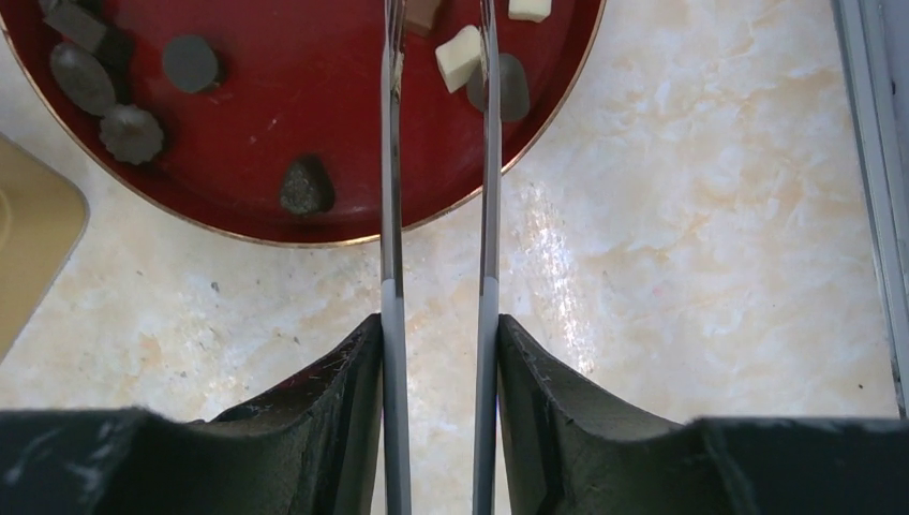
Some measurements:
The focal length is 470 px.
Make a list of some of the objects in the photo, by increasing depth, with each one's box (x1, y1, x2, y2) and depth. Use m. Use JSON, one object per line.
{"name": "white block", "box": [435, 26, 482, 93], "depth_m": 0.226}
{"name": "dark gray stone", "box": [162, 34, 223, 93], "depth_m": 0.233}
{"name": "beige plastic tray", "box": [0, 137, 88, 360], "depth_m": 0.233}
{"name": "dark gray stone", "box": [466, 54, 531, 122], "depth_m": 0.234}
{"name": "dark gray stone", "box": [280, 154, 334, 216], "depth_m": 0.242}
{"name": "red round tray", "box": [0, 0, 606, 246], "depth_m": 0.250}

